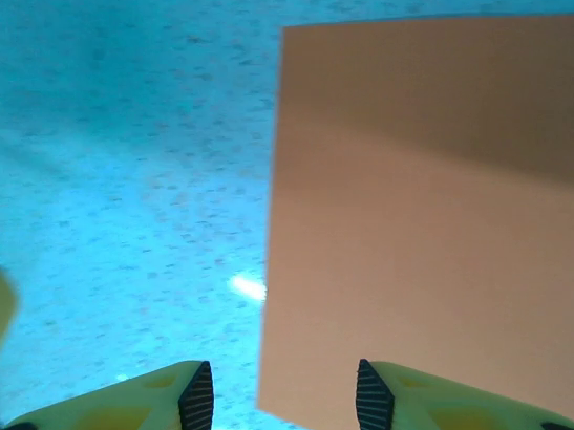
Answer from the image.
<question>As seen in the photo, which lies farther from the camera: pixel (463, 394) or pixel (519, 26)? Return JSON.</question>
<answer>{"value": "pixel (519, 26)"}</answer>
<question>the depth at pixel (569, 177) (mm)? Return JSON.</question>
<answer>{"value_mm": 148}</answer>
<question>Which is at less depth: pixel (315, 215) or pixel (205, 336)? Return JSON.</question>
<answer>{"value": "pixel (315, 215)"}</answer>
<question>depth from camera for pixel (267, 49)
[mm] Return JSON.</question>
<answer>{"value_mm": 185}</answer>
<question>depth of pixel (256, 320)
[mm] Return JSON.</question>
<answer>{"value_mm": 209}</answer>
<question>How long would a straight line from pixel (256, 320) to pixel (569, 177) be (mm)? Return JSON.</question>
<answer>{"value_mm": 148}</answer>
